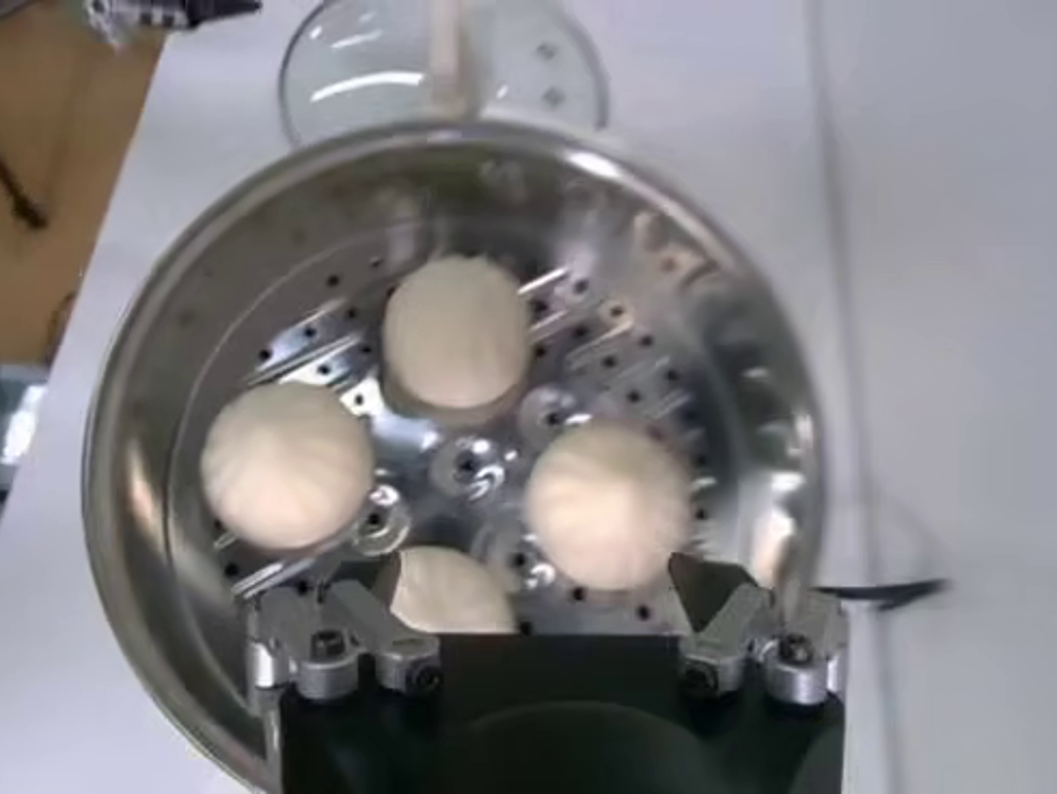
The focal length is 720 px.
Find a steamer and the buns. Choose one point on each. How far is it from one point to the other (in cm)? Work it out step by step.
Steamer: at (130, 434), depth ≈ 29.4 cm
Buns: at (456, 335), depth ≈ 33.6 cm
Difference in the image plane ≈ 13.9 cm
Depth difference = 33.6 - 29.4 = 4.2 cm
Straight-line distance = sqrt(difference in the image plane^2 + depth difference^2) = sqrt(13.9^2 + 4.2^2) = 14.5 cm
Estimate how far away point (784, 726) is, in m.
0.14
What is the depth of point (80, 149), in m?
1.47
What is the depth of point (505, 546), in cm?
34.1
